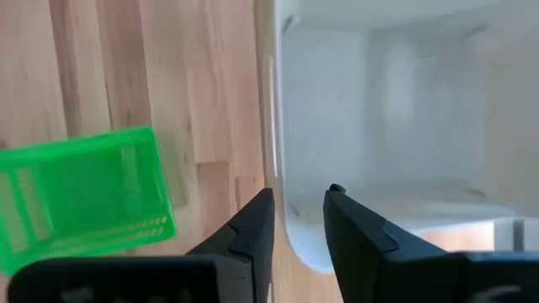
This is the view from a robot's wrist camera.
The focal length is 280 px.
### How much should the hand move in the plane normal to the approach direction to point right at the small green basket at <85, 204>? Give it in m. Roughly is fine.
Left 0.22 metres; down 0.11 metres

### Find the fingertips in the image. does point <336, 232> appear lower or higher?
Lower

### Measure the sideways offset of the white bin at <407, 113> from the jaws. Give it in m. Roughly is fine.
Right 0.09 metres

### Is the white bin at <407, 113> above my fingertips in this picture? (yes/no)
Yes

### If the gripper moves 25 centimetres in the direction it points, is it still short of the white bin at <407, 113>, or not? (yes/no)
No

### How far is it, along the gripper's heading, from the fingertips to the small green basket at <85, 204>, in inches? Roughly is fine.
7 inches

